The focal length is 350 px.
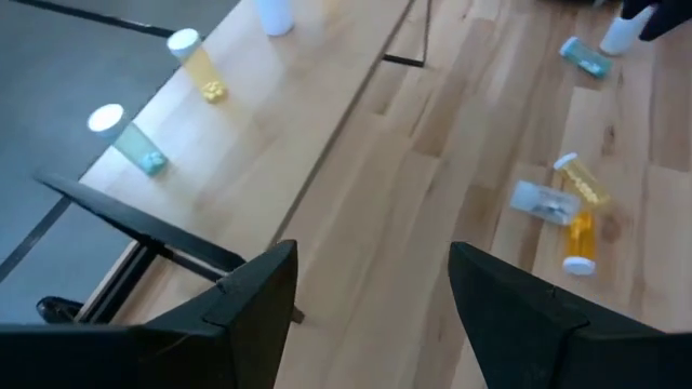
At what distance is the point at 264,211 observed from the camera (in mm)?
267

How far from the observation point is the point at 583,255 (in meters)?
0.34

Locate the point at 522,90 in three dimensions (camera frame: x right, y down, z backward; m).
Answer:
(0.240, -0.147, -0.479)

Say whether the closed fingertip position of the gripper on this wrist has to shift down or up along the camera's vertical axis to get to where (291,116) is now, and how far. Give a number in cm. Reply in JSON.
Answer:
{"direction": "up", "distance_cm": 9.2}

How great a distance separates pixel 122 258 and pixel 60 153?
70.99 inches

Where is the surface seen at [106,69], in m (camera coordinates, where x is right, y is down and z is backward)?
(-1.411, -0.746, -2.024)

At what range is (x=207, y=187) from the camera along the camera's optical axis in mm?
286

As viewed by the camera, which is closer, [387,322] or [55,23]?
[387,322]

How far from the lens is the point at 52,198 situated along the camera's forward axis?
1615mm

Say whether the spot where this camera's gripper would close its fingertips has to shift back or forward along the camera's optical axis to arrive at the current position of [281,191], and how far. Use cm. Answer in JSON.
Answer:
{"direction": "forward", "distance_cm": 16.5}

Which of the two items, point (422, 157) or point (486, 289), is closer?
point (486, 289)

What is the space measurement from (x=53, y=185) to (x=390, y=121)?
371 millimetres

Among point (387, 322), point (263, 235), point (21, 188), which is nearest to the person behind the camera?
point (263, 235)

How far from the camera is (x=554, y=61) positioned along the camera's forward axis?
49.6 cm

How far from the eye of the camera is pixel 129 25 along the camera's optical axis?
2220mm

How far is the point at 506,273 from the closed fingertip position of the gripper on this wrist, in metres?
0.04

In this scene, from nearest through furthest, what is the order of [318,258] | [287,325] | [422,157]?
[287,325] < [318,258] < [422,157]

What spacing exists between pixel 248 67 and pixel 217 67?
34 mm

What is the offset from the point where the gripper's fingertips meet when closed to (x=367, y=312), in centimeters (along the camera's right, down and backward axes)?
(1.0, 10.3, -26.1)

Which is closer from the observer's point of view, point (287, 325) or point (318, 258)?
point (287, 325)

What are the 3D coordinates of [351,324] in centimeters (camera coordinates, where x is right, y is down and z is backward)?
(0.4, 13.4, -36.8)

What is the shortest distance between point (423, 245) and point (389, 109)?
206mm

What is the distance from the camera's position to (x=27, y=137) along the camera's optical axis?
1.83 meters

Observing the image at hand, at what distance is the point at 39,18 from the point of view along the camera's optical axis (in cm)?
238.2

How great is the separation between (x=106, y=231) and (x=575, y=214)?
5.575 ft

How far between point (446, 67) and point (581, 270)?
1.082 ft

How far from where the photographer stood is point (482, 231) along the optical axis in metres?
0.39
